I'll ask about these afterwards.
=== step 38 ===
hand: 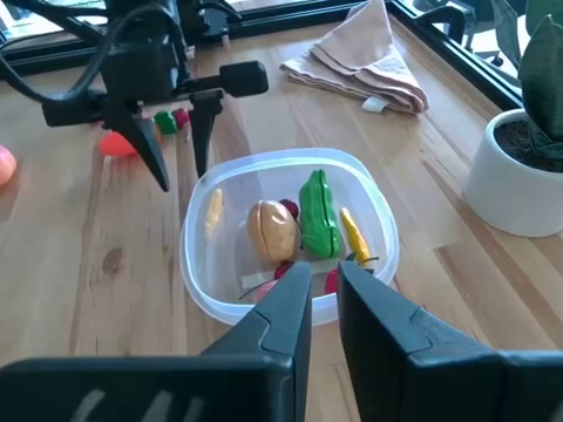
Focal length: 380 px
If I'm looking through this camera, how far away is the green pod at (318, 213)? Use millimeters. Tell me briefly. I'd say 371 mm.
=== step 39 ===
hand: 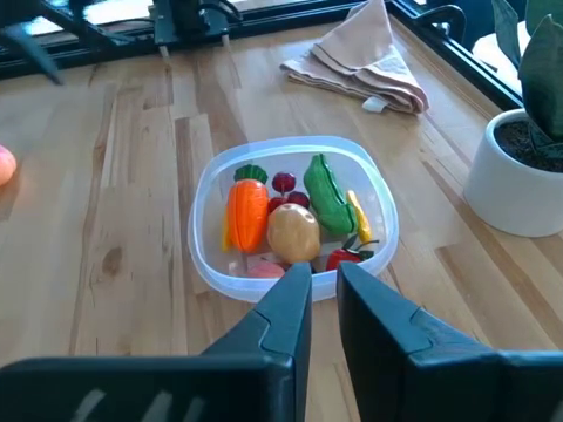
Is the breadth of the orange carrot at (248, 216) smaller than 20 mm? no
